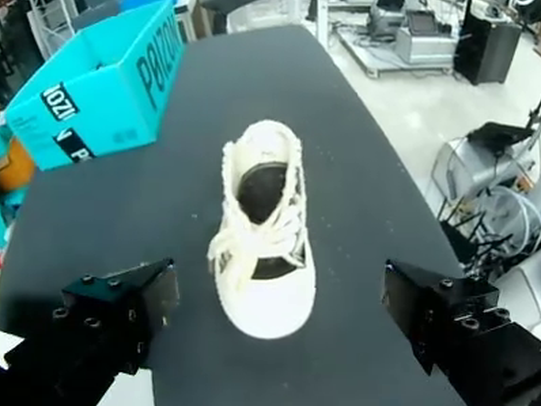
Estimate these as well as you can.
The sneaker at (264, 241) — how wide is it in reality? 81 millimetres
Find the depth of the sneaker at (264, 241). 240 millimetres
